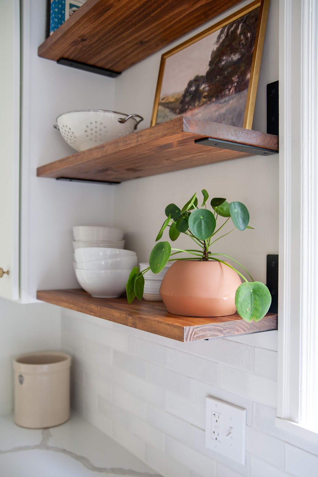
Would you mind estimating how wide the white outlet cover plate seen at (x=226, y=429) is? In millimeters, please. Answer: 97
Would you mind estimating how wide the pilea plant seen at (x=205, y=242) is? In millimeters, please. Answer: 289
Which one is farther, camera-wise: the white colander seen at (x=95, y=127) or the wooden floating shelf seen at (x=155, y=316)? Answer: white colander
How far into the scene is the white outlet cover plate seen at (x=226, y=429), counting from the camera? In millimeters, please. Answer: 1519
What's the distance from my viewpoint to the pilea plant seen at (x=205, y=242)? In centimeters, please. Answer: 140.9
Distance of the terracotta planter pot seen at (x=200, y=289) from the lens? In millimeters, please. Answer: 1340
